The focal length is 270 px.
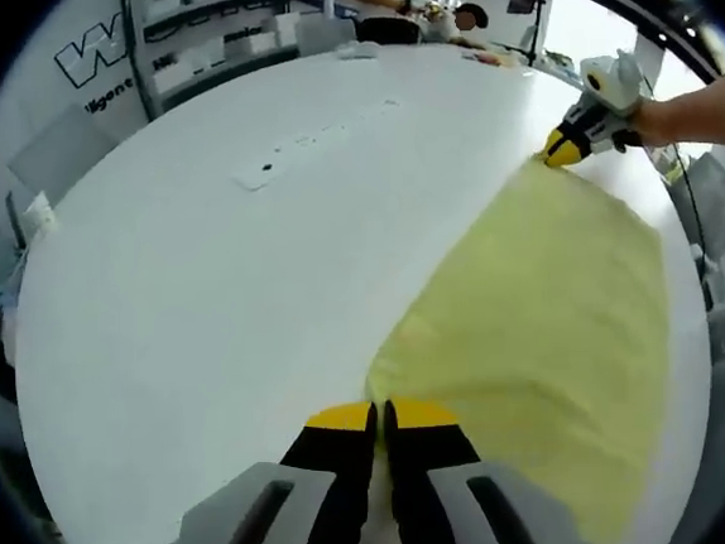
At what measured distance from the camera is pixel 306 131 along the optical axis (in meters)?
0.29

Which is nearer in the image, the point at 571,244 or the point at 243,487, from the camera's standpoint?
the point at 243,487

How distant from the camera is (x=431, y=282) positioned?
160mm

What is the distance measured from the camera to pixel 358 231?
0.19 metres

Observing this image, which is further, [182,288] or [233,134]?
[233,134]

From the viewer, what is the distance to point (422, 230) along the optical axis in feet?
0.61

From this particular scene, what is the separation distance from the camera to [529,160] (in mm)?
258

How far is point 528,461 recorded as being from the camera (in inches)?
3.66

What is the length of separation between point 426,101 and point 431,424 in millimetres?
436

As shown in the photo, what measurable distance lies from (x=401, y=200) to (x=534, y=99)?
629 millimetres

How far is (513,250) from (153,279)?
0.28 m

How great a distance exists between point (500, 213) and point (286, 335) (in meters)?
0.18

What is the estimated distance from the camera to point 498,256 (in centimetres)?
17.1

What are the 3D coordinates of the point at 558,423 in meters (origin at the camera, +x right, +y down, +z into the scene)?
(0.111, 0.085, 0.103)

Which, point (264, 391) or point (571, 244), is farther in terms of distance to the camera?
point (571, 244)

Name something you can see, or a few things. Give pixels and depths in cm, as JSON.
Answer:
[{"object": "white table", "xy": [216, 292], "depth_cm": 16.1}, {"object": "yellow garment", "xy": [545, 304], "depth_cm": 14.8}]

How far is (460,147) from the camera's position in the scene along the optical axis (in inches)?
10.45

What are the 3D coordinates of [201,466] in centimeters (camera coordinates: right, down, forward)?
(-8.9, 10.4, 9.7)
